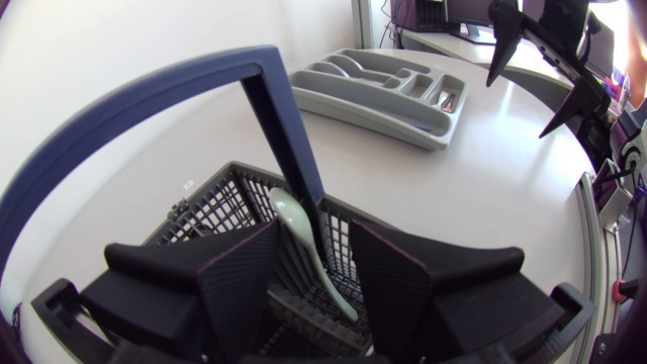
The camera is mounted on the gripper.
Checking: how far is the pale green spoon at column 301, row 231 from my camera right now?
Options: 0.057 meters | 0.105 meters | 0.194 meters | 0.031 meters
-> 0.105 meters
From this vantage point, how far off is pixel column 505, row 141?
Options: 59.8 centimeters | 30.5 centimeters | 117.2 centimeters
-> 30.5 centimeters
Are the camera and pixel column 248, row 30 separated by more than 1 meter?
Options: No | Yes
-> No
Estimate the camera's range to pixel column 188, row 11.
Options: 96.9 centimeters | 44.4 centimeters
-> 44.4 centimeters
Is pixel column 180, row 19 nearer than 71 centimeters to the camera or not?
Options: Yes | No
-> Yes
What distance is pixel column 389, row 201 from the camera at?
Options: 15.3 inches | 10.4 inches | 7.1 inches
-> 10.4 inches
